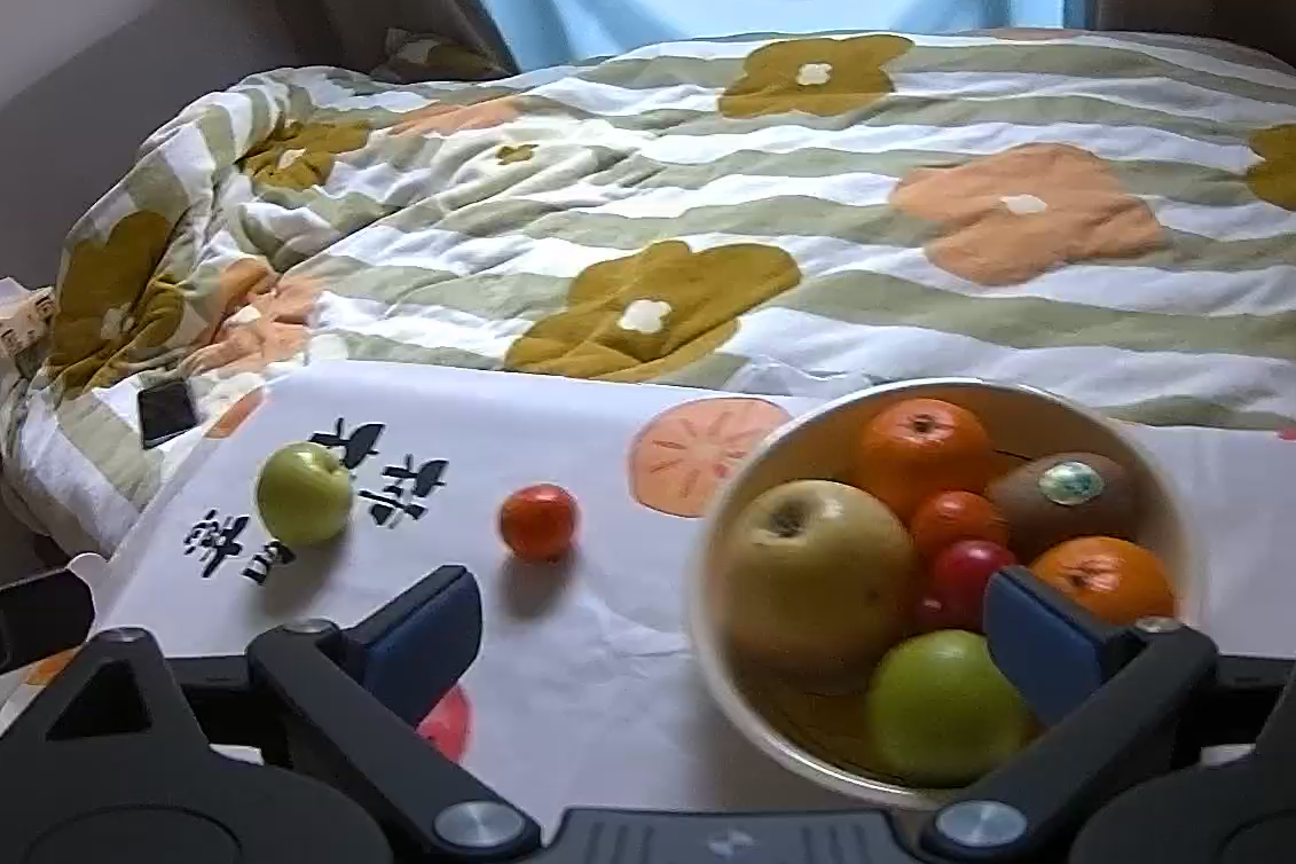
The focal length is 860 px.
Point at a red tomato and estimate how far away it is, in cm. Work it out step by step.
Location: (540, 516)
Opposite edges: (538, 485), (538, 559)
Size in pixels = 559 - 485 = 74 px
Actual size ≈ 3.4 cm
Depth = focal length · actual size / size in pixels = 860 · 3.4 / 74 = 39.5 cm
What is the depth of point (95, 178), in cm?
117.7
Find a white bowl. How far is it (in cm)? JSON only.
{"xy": [807, 732], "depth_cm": 28.9}
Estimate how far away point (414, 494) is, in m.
0.44
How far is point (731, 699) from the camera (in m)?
0.28
